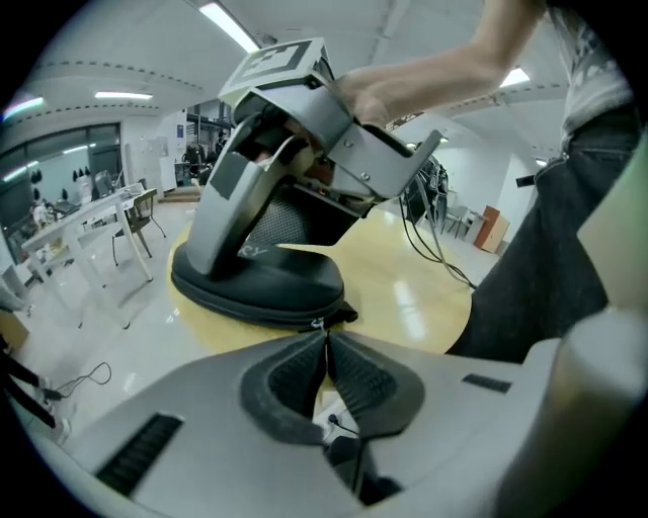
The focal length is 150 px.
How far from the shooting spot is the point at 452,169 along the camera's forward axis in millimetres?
3595

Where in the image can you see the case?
(257,283)

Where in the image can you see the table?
[404, 293]

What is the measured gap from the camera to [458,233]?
3048 mm

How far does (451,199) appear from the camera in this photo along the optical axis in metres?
3.729

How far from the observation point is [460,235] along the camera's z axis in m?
3.025
